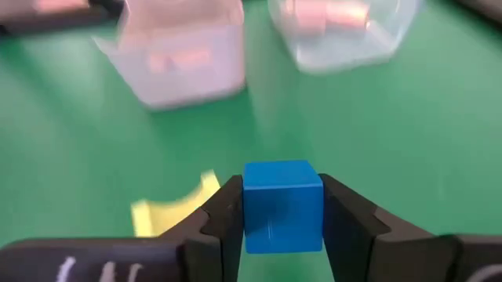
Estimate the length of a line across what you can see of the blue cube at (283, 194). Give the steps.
Actual size: about 3.6 cm
Endpoints: (282, 162), (285, 252)
Size in pixels = sqrt((285 - 282)^2 + (252 - 162)^2) = 90 px
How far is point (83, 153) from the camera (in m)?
0.25
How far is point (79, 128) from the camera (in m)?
0.28
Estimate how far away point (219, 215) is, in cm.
6.8
